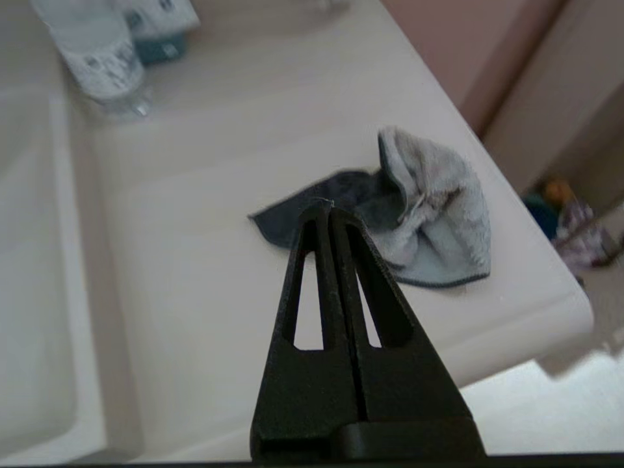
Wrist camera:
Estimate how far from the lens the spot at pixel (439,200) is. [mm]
About 344mm from the camera.
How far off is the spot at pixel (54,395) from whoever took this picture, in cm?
Depth: 32.2cm.
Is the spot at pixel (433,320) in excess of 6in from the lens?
yep
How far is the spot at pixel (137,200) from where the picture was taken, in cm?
39.4cm.
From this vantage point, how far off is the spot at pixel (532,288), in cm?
Its depth is about 36.1cm.
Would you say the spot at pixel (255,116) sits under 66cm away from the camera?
yep
